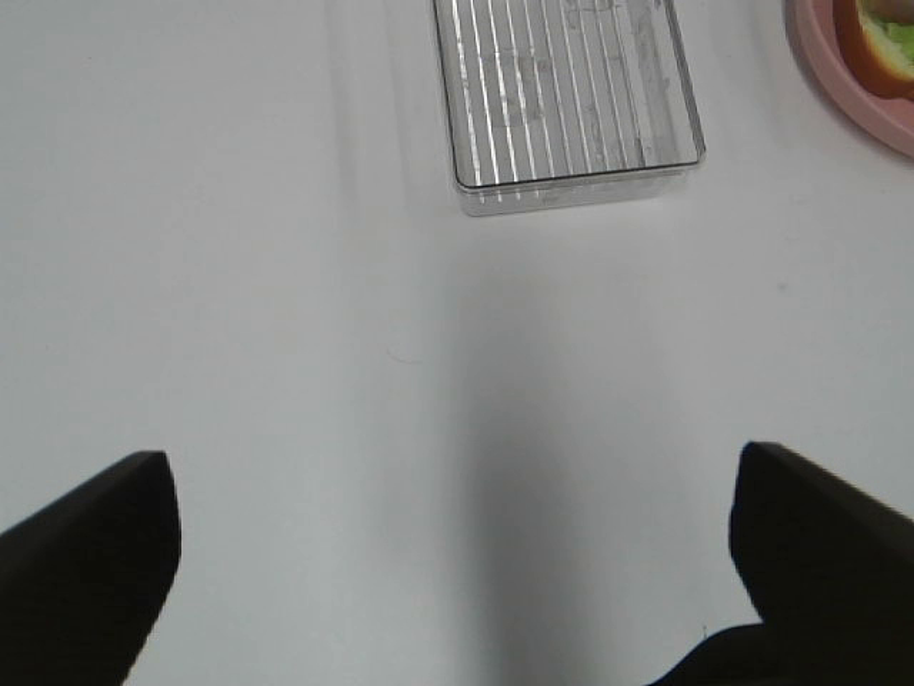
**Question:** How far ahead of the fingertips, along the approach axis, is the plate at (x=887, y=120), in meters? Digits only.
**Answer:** 0.303

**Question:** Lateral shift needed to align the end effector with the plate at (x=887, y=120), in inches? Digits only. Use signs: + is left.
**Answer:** -9.7

